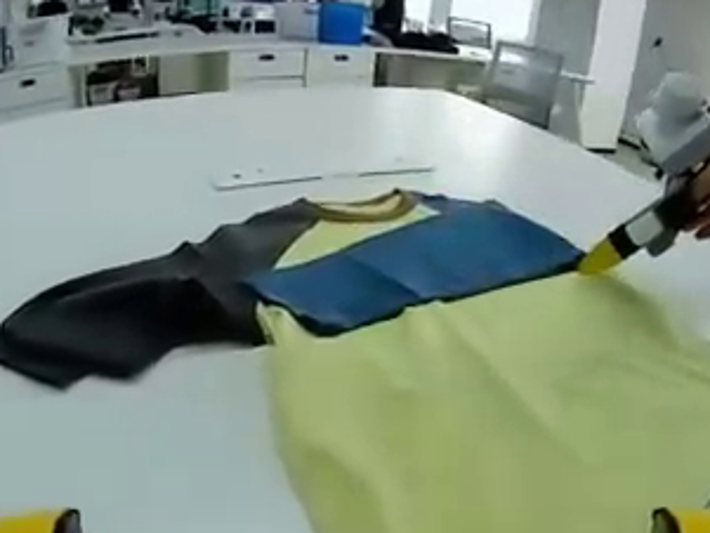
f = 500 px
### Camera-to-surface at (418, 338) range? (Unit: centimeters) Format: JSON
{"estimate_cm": 32.5}

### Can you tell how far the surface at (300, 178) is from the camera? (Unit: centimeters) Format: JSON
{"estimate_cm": 58.3}

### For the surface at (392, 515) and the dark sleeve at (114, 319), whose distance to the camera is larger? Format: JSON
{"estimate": "dark sleeve at (114, 319)"}

